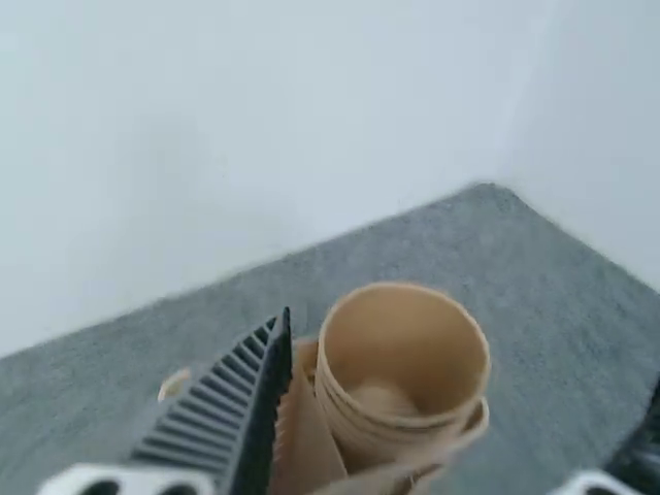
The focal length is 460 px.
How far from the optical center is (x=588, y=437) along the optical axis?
1.303 feet

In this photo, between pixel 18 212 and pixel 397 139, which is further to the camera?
pixel 397 139

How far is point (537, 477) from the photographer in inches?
14.44

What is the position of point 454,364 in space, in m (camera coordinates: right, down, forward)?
(0.059, 0.055, 0.220)

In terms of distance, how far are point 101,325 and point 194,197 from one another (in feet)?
0.477

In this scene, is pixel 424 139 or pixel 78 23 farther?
pixel 424 139

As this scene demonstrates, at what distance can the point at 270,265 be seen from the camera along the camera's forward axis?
0.508m

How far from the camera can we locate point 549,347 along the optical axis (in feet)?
1.529

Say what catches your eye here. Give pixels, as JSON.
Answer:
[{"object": "top paper cup", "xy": [402, 361]}]

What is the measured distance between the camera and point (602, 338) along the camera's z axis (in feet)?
1.580

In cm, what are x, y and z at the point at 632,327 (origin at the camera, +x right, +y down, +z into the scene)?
(32.6, 8.5, 50.0)

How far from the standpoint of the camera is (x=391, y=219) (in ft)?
1.948

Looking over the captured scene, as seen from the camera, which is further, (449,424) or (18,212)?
(18,212)

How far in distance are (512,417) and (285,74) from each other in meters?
0.350

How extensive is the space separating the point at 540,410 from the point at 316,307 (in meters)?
0.224

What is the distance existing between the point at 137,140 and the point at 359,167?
0.236 meters

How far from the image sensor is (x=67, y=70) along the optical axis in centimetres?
29.5

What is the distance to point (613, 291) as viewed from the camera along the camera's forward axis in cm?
53.9
